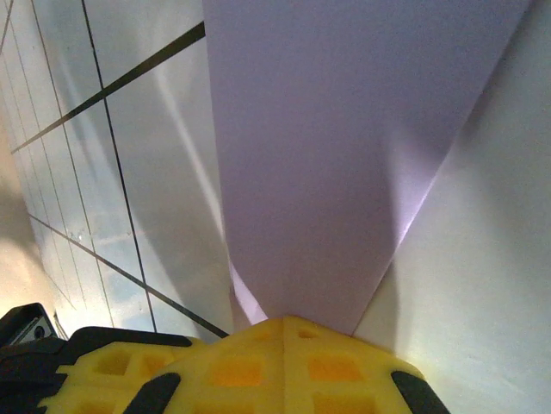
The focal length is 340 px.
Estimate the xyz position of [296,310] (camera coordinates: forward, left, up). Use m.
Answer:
(0.091, -0.006, -0.026)

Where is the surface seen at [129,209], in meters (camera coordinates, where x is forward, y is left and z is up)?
(0.173, 0.074, 0.001)

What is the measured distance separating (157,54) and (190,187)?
46mm

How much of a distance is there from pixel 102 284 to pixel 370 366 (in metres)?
0.253

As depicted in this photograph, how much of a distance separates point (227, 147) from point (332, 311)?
52 millimetres

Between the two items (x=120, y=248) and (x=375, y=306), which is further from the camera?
(x=120, y=248)

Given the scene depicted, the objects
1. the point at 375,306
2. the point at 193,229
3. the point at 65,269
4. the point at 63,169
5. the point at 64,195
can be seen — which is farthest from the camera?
the point at 65,269

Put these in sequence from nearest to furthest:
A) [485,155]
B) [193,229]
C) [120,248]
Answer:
1. [485,155]
2. [193,229]
3. [120,248]

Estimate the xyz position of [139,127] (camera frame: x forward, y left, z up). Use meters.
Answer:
(0.139, 0.055, 0.034)

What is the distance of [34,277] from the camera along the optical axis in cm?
62.7

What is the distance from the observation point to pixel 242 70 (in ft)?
0.277

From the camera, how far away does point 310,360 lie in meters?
0.069

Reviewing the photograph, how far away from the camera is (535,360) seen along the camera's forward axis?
0.167ft

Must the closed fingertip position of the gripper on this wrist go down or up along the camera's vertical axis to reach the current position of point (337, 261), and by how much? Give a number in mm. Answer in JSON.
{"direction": "up", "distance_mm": 23}

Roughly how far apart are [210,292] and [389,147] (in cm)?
9.0

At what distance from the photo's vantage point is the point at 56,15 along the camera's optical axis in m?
0.189

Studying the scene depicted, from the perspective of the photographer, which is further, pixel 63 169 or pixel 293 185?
pixel 63 169

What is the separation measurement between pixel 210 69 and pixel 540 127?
0.255 feet

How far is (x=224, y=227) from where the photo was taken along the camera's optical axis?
0.108m

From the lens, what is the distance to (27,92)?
1.028 ft

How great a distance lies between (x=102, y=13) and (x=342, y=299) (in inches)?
5.84

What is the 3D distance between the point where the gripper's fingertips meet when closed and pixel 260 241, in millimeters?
27

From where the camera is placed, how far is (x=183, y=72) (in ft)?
0.343

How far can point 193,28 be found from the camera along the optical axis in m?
0.096

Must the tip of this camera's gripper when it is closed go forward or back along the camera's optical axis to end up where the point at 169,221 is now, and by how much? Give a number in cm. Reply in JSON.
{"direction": "forward", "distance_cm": 4.6}

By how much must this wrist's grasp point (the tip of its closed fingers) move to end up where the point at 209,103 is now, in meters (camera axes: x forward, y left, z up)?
(0.005, 0.021, 0.065)

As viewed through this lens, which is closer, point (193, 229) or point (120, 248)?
point (193, 229)
